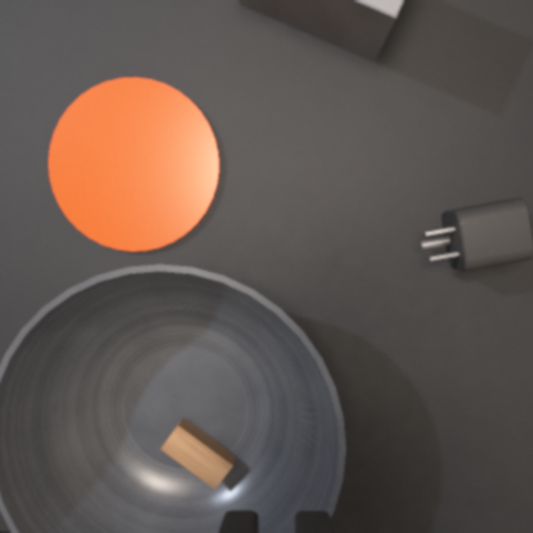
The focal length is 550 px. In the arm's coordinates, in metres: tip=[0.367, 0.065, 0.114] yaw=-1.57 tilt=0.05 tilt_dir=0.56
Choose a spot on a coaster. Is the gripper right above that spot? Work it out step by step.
Coaster: at (133, 164)
Spot straight below the gripper: (285, 357)
Offset right in the image ≈ -0.082 m
Offset up in the image ≈ 0.100 m
Image right, in the arm's axes = (cos(yaw), sin(yaw)) = (cos(-1.57), sin(-1.57)) = (0.001, -1.000)
Image up, in the arm's axes = (-sin(yaw), cos(yaw)) = (1.000, 0.001)
Move = offset right × image right + offset up × image up = -0.082 × (0.001, -1.000) + 0.100 × (1.000, 0.001) = (0.100, 0.082) m
Target = tip + move = (0.367, 0.065) + (0.100, 0.082) = (0.467, 0.147) m
Distance to move = √(0.100² + 0.082²) = 0.129 m
Lined up (within 0.02 m)? 0.129 ≥ 0.02, so no
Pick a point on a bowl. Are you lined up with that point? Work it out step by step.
Bowl: at (135, 389)
Spot straight below the gripper: (285, 357)
Offset right in the image ≈ -0.084 m
Offset up in the image ≈ -0.024 m
Image right, in the arm's axes = (cos(yaw), sin(yaw)) = (cos(-1.57), sin(-1.57)) = (0.001, -1.000)
Image up, in the arm's axes = (-sin(yaw), cos(yaw)) = (1.000, 0.001)
Move = offset right × image right + offset up × image up = -0.084 × (0.001, -1.000) + (-0.024) × (1.000, 0.001) = (-0.024, 0.084) m
Target = tip + move = (0.367, 0.065) + (-0.024, 0.084) = (0.343, 0.149) m
Distance to move = √((-0.024)² + 0.084²) = 0.087 m
Lined up (within 0.02 m)? 0.087 ≥ 0.02, so no
